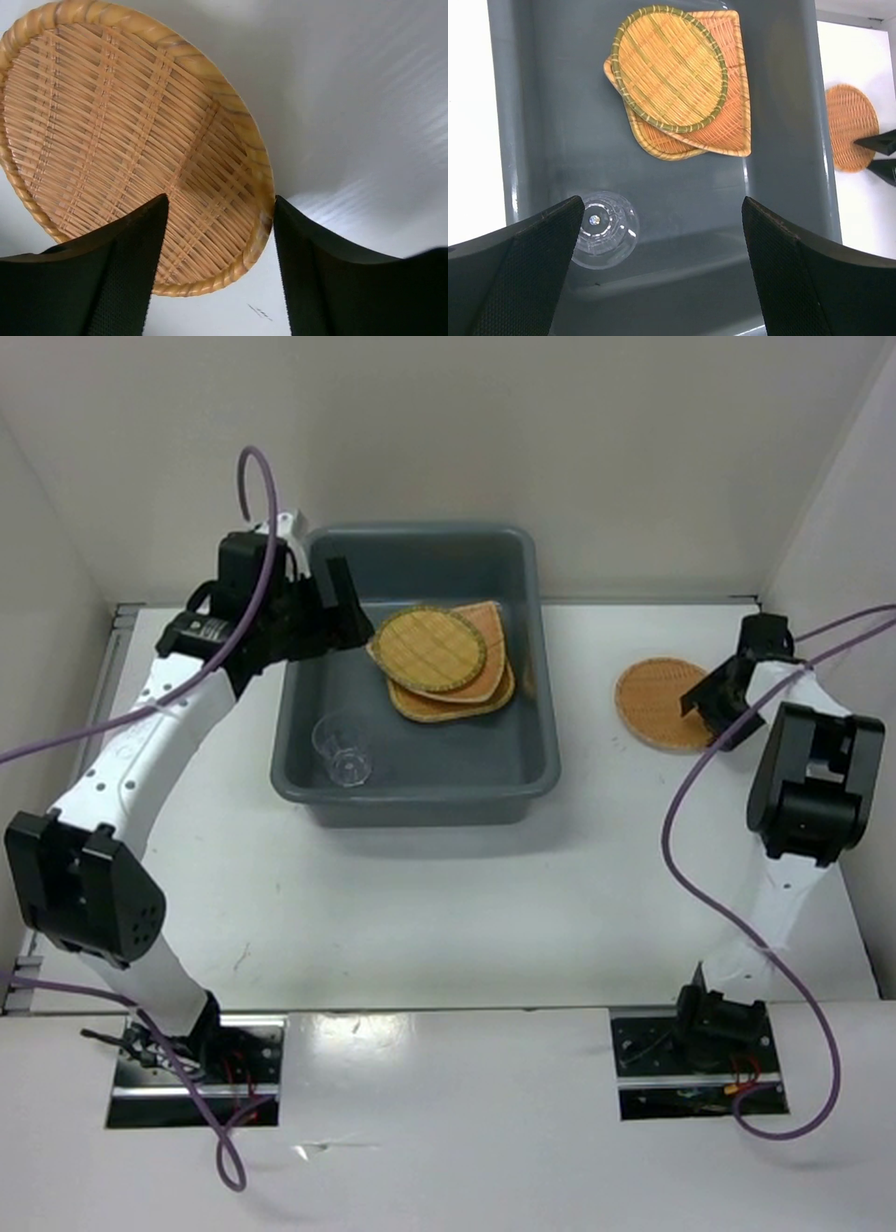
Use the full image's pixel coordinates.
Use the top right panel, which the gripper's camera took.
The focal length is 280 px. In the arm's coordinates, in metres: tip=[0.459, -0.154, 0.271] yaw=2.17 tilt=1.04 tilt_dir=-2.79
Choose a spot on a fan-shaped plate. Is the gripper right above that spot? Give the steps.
Fan-shaped plate: at (658, 143)
Going straight down, the gripper lands at: (600, 199)
Error right in the image: about 0.077 m
Error up in the image: about 0.082 m
Image right, in the arm's axes = (cos(yaw), sin(yaw)) = (cos(2.17), sin(2.17)) = (-0.564, 0.826)
Image up, in the arm's axes = (-sin(yaw), cos(yaw)) = (-0.826, -0.564)
Move = error right * image right + error up * image up = 0.077 * (-0.564, 0.826) + 0.082 * (-0.826, -0.564) = (-0.111, 0.017) m
Goal = tip + move = (0.459, -0.154) + (-0.111, 0.017) = (0.348, -0.137) m
Length of the move = sqrt((-0.111)^2 + 0.017^2) = 0.112 m
Lined up (within 0.02 m)? 0.112 >= 0.02, so no
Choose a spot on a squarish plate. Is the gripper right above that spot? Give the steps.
Squarish plate: at (731, 84)
Going straight down, the gripper lands at: (600, 199)
Error right in the image: about 0.188 m
Error up in the image: about 0.181 m
Image right, in the arm's axes = (cos(yaw), sin(yaw)) = (cos(2.17), sin(2.17)) = (-0.564, 0.826)
Image up, in the arm's axes = (-sin(yaw), cos(yaw)) = (-0.826, -0.564)
Move = error right * image right + error up * image up = 0.188 * (-0.564, 0.826) + 0.181 * (-0.826, -0.564) = (-0.256, 0.053) m
Goal = tip + move = (0.459, -0.154) + (-0.256, 0.053) = (0.203, -0.101) m
Length of the move = sqrt((-0.256)^2 + 0.053^2) = 0.261 m
Lined up (within 0.02 m)? 0.261 >= 0.02, so no
